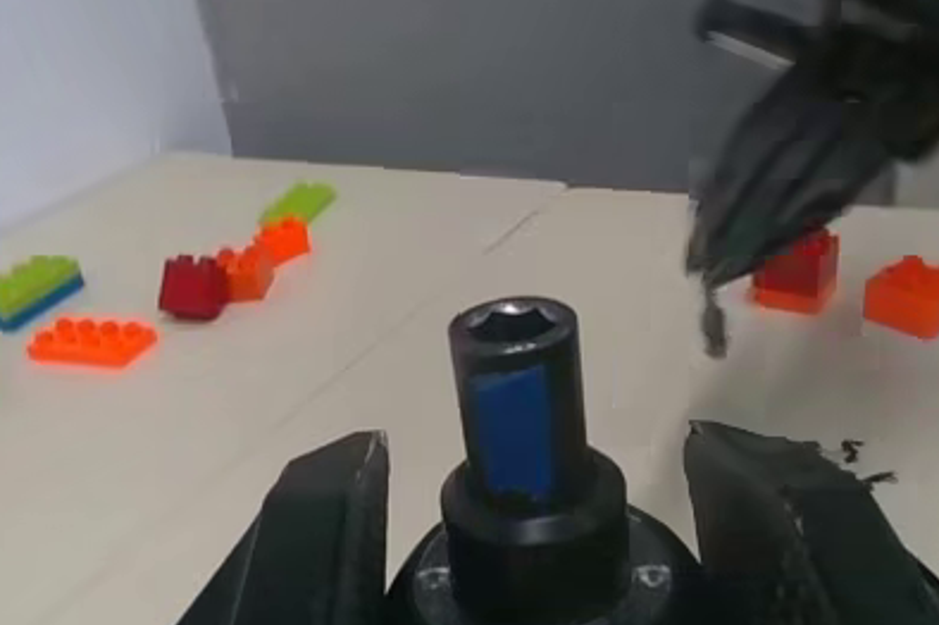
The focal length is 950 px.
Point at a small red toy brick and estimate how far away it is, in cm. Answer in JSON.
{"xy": [918, 299], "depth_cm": 37.4}
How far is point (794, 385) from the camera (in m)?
0.37
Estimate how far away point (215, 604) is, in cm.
6.7
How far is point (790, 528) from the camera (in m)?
0.07
